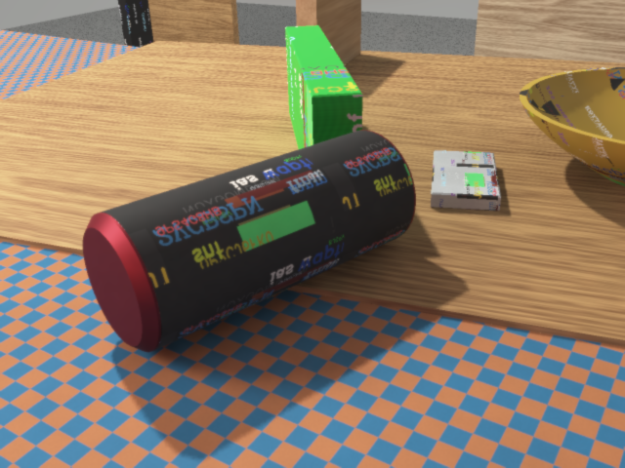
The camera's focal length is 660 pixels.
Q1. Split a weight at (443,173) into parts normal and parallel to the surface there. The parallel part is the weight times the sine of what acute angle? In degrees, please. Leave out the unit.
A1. 0

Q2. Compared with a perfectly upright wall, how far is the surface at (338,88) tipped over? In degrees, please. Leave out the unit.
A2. 90

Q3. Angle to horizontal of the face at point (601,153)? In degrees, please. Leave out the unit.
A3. 46

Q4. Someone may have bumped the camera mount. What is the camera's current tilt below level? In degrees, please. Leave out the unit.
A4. 28

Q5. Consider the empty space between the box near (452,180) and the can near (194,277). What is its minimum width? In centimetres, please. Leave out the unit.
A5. 4.1

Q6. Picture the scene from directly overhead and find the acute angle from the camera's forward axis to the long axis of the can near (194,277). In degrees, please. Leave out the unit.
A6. 51

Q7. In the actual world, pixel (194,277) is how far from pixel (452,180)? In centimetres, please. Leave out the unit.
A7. 17.9

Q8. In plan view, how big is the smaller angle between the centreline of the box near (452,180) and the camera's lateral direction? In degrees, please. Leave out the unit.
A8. 79

